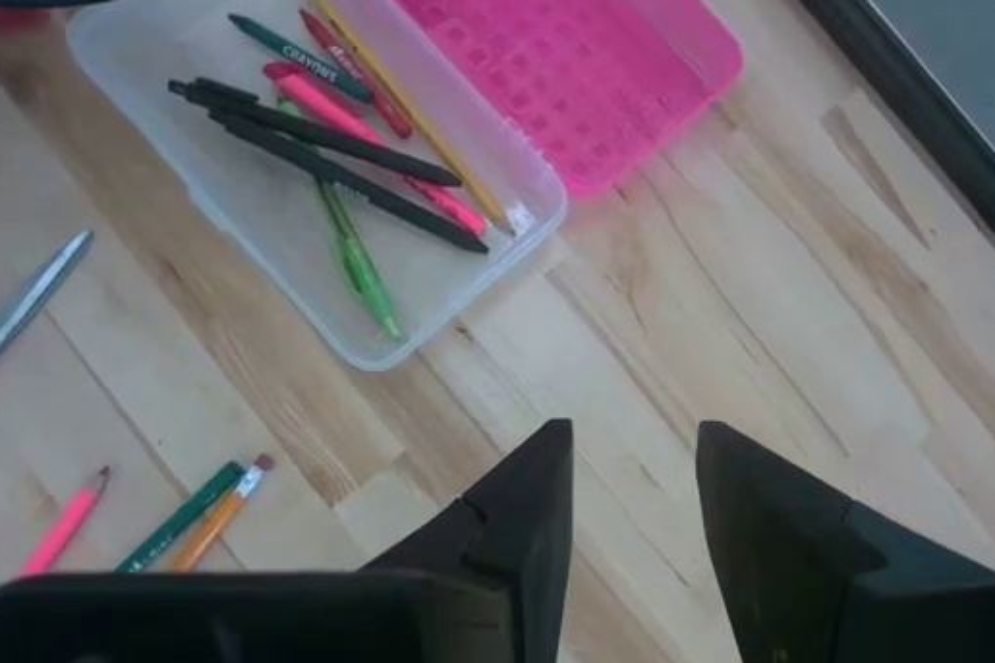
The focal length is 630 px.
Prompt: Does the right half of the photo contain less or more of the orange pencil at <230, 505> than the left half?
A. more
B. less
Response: B.

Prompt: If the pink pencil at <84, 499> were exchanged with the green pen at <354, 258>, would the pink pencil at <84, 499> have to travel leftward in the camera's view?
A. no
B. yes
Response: A.

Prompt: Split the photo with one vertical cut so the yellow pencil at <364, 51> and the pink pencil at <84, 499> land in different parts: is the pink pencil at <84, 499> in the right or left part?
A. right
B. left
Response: B.

